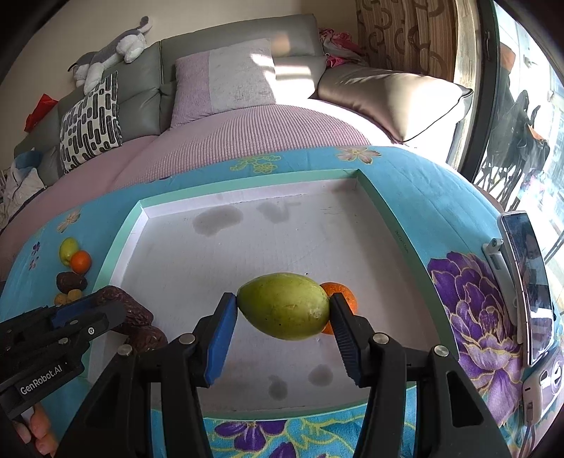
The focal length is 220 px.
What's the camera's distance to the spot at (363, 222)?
8.7 inches
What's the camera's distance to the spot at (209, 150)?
15.8 inches
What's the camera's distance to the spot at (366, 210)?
9.1 inches
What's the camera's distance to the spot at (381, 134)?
16.9 inches
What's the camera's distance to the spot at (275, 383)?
4.9 inches
